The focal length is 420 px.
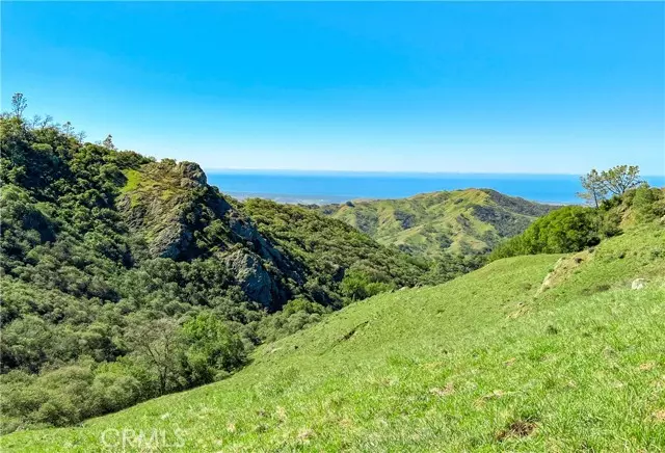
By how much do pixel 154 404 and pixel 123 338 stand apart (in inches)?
1982

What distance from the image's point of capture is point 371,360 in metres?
22.1

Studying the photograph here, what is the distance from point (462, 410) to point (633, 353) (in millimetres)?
5066

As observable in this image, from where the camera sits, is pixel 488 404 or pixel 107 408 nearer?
pixel 488 404

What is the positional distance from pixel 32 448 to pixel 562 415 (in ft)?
65.8

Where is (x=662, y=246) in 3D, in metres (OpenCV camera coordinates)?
(23.21, 1.43, 29.39)

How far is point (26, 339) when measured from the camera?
220 ft

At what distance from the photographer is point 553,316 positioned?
19.9 metres

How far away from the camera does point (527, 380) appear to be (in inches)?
433

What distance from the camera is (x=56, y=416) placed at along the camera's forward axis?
4434cm

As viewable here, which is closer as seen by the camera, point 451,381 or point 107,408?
point 451,381

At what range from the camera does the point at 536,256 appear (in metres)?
52.3

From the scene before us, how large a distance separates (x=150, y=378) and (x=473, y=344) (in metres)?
51.9

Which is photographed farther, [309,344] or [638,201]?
[638,201]

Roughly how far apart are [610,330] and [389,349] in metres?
16.8

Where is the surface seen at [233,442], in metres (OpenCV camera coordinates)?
(-2.84, 6.17, 11.95)

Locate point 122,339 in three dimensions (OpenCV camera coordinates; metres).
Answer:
(-39.66, 21.25, 78.75)

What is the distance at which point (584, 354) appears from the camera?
11914 millimetres

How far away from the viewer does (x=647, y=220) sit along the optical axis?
68625 millimetres

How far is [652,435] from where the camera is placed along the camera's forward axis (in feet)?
21.8

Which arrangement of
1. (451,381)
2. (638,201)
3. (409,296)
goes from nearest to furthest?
1. (451,381)
2. (409,296)
3. (638,201)

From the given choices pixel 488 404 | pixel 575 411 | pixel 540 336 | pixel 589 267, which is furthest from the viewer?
pixel 589 267

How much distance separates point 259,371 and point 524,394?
3562 cm
